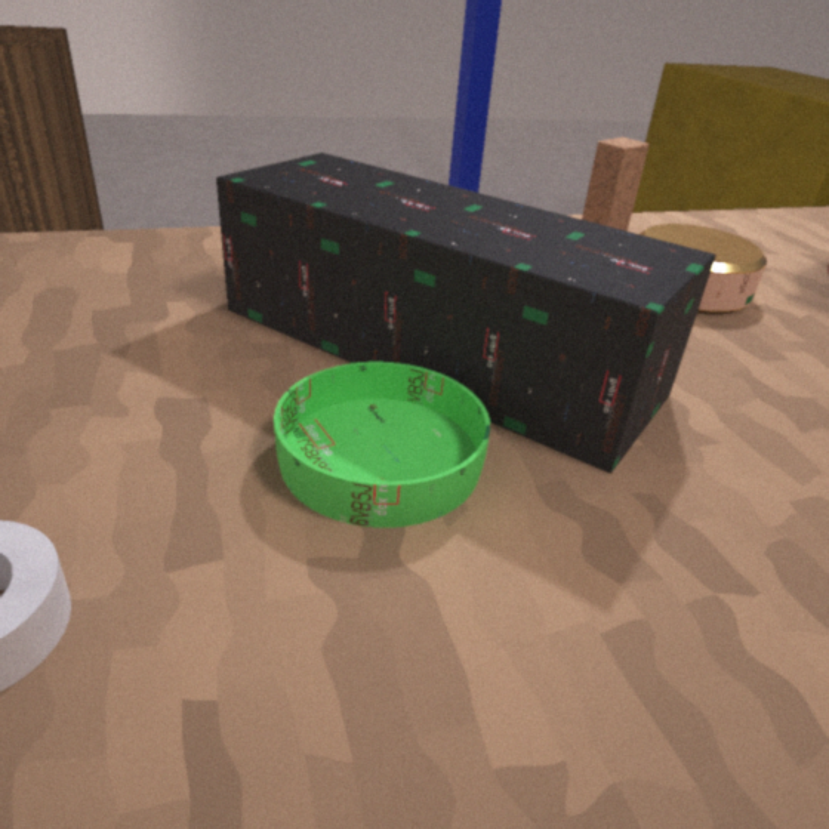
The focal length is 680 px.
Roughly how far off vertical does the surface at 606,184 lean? 0°
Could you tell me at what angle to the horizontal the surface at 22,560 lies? 0°
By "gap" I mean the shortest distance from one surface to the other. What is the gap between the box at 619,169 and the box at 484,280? 17.8 cm
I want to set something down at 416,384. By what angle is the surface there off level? 88°
